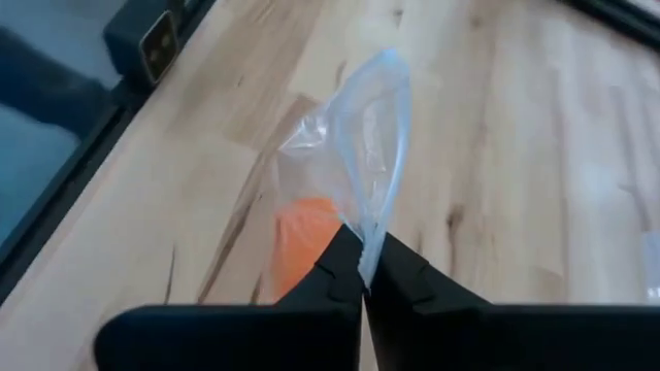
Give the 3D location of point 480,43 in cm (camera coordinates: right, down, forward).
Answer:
(19.6, -18.0, 42.9)

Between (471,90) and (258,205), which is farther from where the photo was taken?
(471,90)

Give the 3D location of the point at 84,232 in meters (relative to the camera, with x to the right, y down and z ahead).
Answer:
(-0.158, 0.032, 0.214)

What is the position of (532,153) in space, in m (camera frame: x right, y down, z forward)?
(0.230, -0.034, 0.375)

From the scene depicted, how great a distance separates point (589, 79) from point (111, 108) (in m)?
0.586

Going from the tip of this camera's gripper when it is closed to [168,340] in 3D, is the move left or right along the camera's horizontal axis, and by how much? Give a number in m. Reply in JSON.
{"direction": "left", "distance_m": 0.027}

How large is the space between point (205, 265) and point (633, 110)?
0.598m

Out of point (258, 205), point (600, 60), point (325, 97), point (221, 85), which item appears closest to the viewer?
point (258, 205)

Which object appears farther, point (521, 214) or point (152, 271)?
point (521, 214)

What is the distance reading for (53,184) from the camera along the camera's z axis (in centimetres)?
22.0

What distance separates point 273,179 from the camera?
0.268 metres

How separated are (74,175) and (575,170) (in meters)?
0.487

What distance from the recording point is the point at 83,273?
205 mm

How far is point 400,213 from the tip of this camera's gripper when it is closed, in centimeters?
19.0

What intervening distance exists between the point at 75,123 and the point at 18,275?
11.1 cm

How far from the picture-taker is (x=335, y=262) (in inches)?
2.95

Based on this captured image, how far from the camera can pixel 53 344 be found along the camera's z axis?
18.8cm

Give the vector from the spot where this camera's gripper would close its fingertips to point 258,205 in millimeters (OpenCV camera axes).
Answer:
(-64, -1, 147)

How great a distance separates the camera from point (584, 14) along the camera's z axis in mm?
543

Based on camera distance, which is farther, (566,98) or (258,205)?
(566,98)

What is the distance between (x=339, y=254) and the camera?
0.080 metres

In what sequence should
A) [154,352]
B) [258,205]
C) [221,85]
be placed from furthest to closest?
[221,85], [258,205], [154,352]

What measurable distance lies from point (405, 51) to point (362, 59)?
6.2 cm

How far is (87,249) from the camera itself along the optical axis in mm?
211

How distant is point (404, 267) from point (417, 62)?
13.85 inches

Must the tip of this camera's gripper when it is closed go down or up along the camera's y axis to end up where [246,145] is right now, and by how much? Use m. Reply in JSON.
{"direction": "up", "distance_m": 0.049}

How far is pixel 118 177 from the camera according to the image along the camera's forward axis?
0.233 meters
